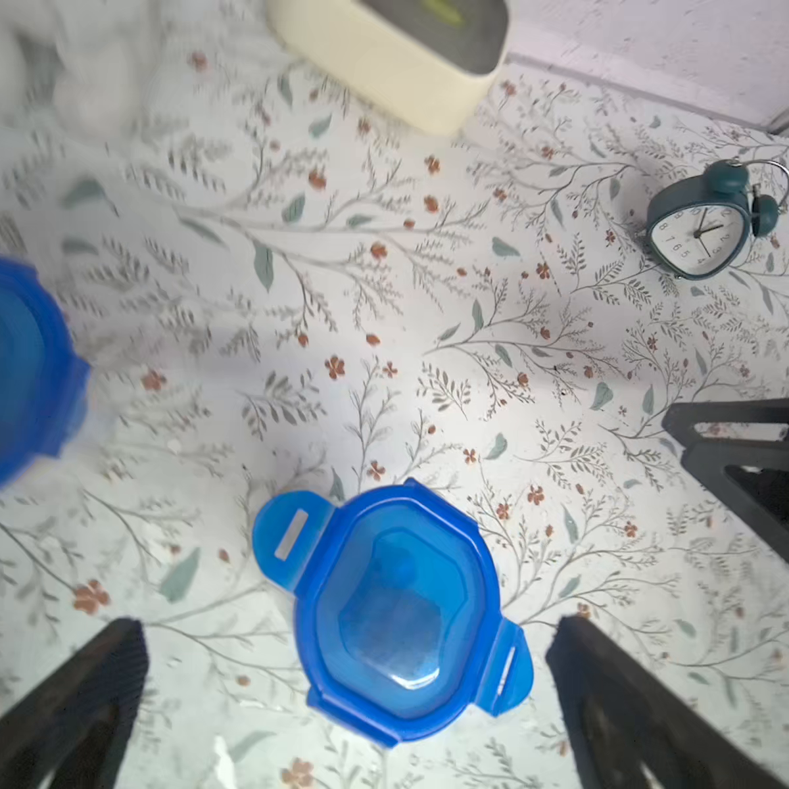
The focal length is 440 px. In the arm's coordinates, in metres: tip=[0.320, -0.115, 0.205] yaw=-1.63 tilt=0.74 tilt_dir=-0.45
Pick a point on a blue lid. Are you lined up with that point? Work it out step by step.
Blue lid: at (398, 614)
Spot straight below the gripper: (299, 581)
Offset right in the picture ≈ 0.042 m
Offset up in the picture ≈ -0.016 m
Picture right, in the arm's axes = (cos(yaw), sin(yaw)) = (cos(-1.63), sin(-1.63)) = (-0.059, -0.998)
Picture up, in the arm's axes = (-sin(yaw), cos(yaw)) = (0.998, -0.059)
Move = offset right · picture right + offset up · picture up = 0.042 · (-0.059, -0.998) + (-0.016) · (0.998, -0.059) = (-0.018, -0.041) m
New position = tip + move = (0.320, -0.115) + (-0.018, -0.041) = (0.302, -0.156) m
Length of the move = √((-0.018)² + (-0.041)²) = 0.045 m
Lined up (within 0.02 m)? 0.045 ≥ 0.02, so no
